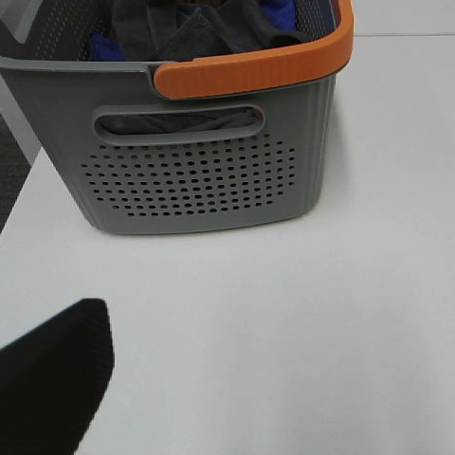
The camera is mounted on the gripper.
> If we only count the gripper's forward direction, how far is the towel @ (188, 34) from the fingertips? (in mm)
390 mm forward.
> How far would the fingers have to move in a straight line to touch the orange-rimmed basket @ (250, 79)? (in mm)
Around 225 mm to the orange-rimmed basket @ (250, 79).
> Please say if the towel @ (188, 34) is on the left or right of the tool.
From what I can see, left.
